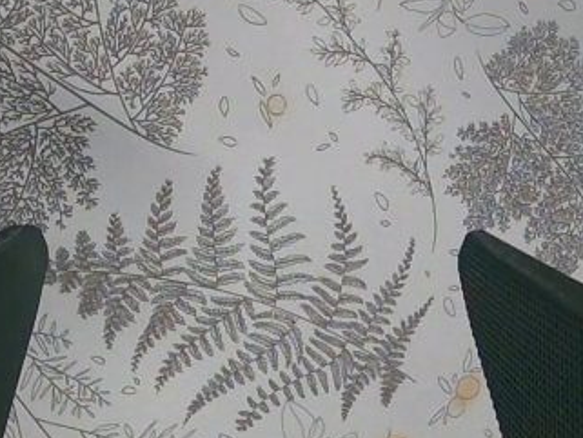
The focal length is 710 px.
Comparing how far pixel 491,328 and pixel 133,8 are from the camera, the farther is pixel 133,8.
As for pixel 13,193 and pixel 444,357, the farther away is pixel 444,357.
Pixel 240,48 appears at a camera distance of 24cm.
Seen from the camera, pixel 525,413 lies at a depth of 12cm.
